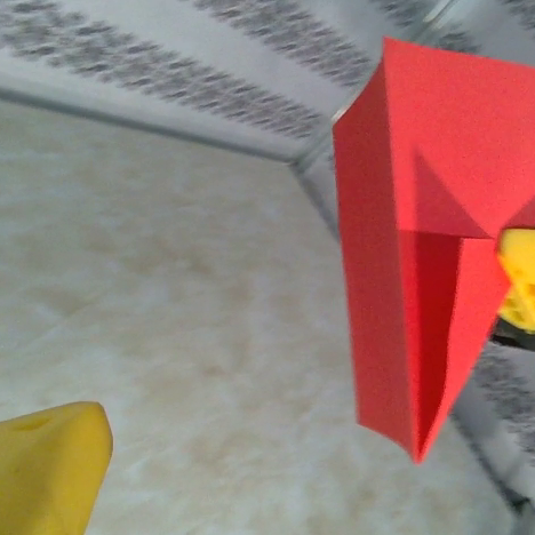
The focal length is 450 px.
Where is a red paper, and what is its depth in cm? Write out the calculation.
Pixel: (440, 143)
Edge pixels: (439, 50), (439, 428)
Apparent size = 428 - 50 = 378 px
Real size ≈ 17.6 cm
Depth = focal length · real size / apparent size = 450 · 17.6 / 378 = 21.0 cm
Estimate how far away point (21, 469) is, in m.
0.07
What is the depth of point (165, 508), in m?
0.33
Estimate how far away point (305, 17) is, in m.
0.63
